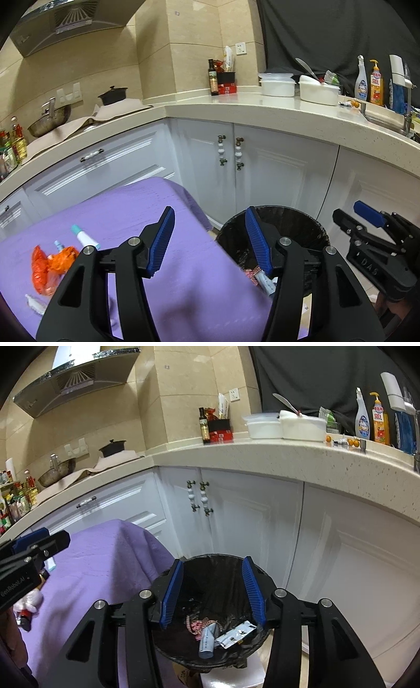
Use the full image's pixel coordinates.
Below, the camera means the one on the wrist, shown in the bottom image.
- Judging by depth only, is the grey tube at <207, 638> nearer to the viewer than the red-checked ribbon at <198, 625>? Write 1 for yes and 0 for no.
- 1
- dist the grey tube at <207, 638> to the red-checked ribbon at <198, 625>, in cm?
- 6.5 centimetres.
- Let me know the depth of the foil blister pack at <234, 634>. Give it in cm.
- 31.8 centimetres.
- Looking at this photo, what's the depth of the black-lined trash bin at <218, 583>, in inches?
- 15.5 inches.
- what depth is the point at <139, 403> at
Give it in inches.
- 37.9 inches.
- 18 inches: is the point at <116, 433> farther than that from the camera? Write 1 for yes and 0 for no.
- 1
